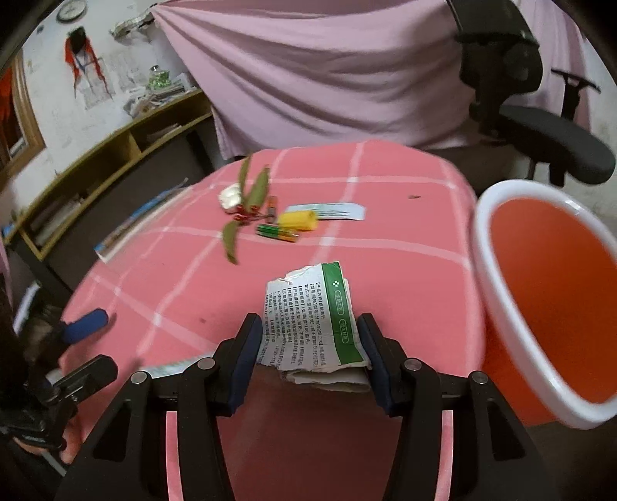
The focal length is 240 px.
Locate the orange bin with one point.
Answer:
(548,308)

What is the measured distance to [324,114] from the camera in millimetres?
842

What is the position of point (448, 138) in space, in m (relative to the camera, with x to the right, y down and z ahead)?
(0.575, -0.481, 0.738)

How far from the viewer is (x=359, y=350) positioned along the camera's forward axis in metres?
0.090

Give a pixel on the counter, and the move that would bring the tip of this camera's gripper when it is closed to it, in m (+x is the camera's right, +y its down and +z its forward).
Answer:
(193,270), offset (-0.097, -0.025, 0.057)

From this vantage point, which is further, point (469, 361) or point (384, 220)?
point (384, 220)

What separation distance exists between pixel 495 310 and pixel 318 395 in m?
0.117

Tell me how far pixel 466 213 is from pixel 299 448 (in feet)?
0.706

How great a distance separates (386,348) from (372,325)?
0.016 meters

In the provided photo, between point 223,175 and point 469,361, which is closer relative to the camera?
point 469,361

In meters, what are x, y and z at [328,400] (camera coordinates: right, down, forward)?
(0.011, 0.069, 0.099)

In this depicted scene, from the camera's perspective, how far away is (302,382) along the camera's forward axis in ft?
0.275

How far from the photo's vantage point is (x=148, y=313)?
162 millimetres

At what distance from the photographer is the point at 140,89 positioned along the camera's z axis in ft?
2.433

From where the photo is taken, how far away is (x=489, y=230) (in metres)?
0.151

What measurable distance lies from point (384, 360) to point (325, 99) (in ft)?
3.233

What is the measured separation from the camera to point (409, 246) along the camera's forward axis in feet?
0.504

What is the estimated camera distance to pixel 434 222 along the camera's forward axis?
167 millimetres

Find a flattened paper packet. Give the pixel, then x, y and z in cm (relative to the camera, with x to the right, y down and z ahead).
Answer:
(312, 320), at (0.3, 2.9, 10.6)

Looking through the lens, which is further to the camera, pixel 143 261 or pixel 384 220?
pixel 143 261
